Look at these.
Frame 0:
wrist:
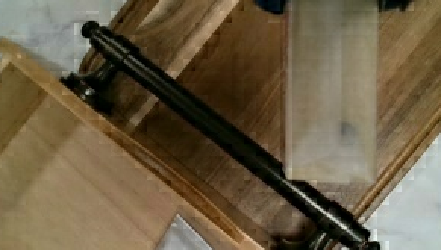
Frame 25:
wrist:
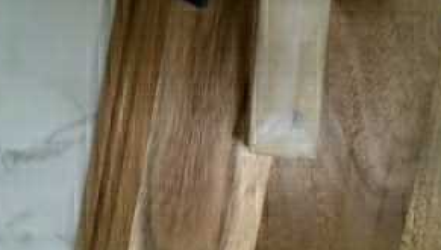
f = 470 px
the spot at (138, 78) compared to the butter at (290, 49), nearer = The butter at (290, 49)
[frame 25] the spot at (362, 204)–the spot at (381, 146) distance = 32 millimeters
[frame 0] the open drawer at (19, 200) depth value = 464 millimeters
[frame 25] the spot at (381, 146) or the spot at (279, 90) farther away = The spot at (381, 146)
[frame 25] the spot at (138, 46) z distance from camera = 235 millimeters
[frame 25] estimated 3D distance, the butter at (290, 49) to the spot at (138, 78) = 81 millimeters
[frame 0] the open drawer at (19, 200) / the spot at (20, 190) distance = 10 millimeters
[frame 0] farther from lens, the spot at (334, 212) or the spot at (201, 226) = The spot at (201, 226)
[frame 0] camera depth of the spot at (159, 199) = 441 millimeters
